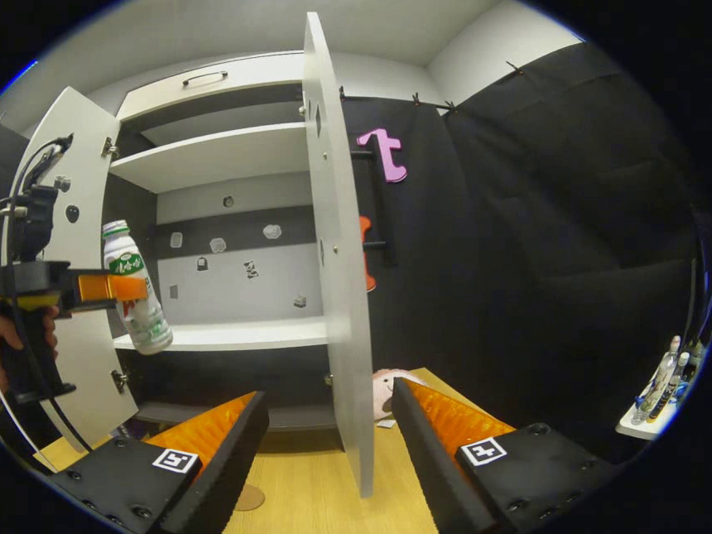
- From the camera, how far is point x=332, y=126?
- 20 cm
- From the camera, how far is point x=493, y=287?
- 98 cm
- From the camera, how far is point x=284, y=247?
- 73 cm
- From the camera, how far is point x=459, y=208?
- 103 cm
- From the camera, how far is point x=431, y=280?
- 100 cm
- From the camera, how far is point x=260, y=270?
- 72 cm
